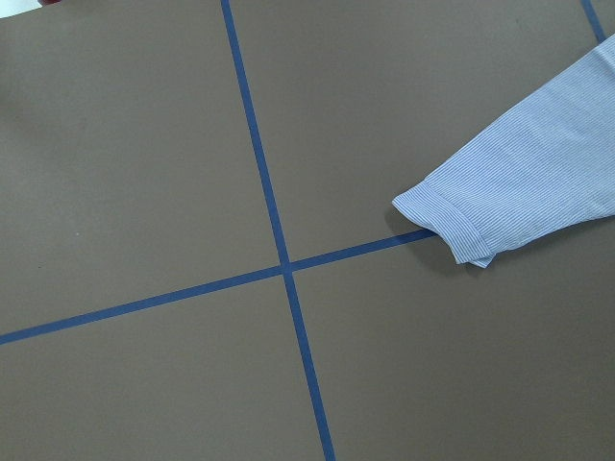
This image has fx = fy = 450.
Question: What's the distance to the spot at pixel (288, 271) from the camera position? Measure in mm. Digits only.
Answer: 469

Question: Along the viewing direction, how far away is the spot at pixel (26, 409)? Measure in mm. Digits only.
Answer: 462

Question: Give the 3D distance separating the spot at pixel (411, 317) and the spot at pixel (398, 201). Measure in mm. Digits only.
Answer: 119

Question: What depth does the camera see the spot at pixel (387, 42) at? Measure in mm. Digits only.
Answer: 510

